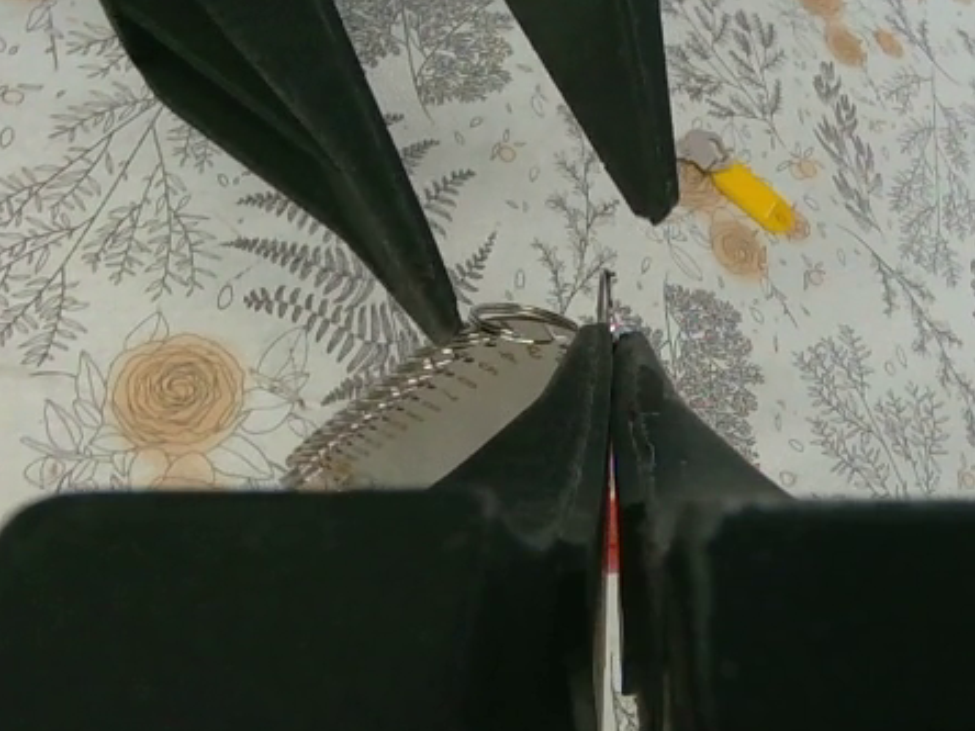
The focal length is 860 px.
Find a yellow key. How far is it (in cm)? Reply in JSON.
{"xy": [745, 189], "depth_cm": 41.1}
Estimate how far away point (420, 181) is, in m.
0.34
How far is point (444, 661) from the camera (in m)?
0.03
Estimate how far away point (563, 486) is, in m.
0.08
